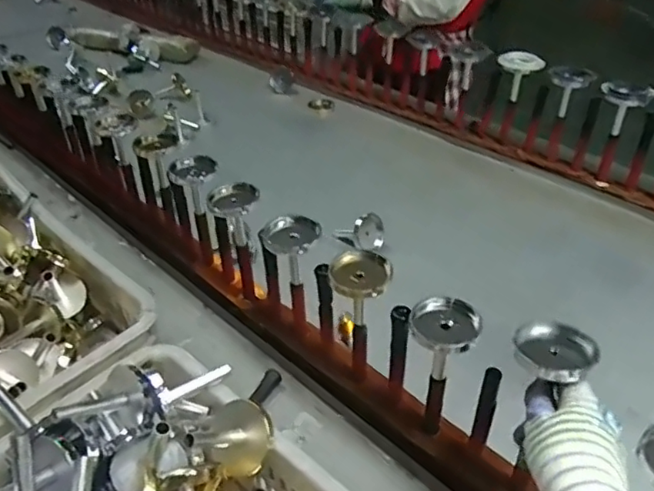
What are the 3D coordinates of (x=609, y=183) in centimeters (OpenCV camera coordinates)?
(49.8, -10.9, 100.4)

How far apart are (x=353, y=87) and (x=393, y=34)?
0.201m

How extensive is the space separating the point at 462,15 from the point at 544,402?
4.162 feet

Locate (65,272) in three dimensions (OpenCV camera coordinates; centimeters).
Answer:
(-34.9, 3.5, 75.9)

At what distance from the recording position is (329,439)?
644 mm

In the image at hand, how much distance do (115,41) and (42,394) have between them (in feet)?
5.331

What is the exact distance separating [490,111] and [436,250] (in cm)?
36.1

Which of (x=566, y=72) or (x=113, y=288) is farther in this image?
(x=566, y=72)

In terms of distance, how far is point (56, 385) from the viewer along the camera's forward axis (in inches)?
22.82

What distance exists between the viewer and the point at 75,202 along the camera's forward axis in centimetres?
112.6

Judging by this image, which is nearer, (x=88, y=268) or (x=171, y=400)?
(x=171, y=400)

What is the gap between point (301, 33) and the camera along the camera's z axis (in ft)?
4.854

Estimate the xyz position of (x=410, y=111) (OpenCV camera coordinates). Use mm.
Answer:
(188, -303, 1286)

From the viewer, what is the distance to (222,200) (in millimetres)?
731

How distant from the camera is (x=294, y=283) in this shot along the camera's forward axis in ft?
2.217

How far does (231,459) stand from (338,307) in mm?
287

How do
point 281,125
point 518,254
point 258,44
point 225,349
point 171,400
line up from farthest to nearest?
1. point 258,44
2. point 281,125
3. point 518,254
4. point 225,349
5. point 171,400

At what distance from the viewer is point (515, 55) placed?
105.0 centimetres

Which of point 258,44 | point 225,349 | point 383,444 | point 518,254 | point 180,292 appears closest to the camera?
point 383,444

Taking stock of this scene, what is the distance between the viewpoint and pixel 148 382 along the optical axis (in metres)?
0.527

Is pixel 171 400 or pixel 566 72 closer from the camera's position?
pixel 171 400

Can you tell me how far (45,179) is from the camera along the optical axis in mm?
1208

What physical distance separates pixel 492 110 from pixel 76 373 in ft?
2.925
